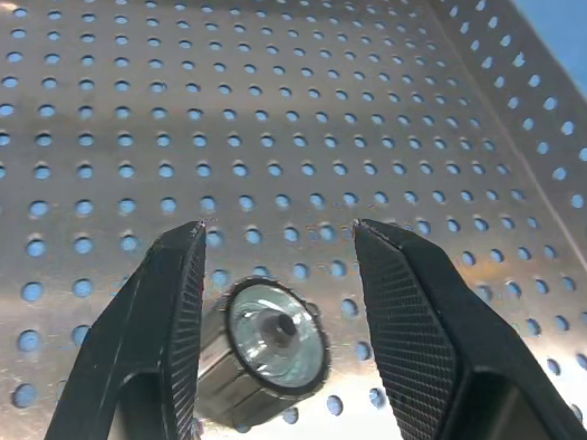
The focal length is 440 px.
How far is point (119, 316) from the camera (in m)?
0.07
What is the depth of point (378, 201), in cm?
20.0
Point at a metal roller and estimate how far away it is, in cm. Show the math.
Location: (265, 359)
Edges: (259, 423), (270, 281)
Apparent size = √((270 − 259)² + (423 − 281)²) = 142 px
Actual size ≈ 4.0 cm
Distance = focal length × actual size / apparent size = 440 × 4.0 / 142 = 12.4 cm
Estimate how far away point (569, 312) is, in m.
0.19
